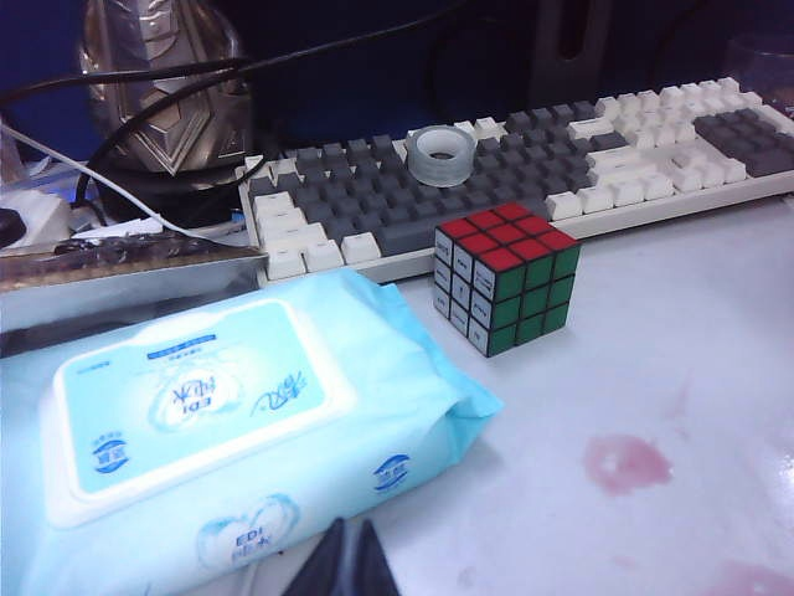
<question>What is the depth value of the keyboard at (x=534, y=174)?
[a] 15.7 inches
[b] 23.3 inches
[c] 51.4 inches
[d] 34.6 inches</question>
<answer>a</answer>
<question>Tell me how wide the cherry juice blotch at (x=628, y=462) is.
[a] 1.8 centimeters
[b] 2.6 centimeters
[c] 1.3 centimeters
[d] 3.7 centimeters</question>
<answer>d</answer>
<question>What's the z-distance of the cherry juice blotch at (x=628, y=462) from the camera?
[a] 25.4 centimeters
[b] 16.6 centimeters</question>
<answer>a</answer>
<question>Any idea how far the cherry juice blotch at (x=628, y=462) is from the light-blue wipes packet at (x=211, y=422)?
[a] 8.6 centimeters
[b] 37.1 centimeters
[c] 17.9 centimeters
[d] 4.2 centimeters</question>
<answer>c</answer>
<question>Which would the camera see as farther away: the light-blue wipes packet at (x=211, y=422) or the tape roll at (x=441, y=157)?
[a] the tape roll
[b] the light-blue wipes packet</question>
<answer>a</answer>
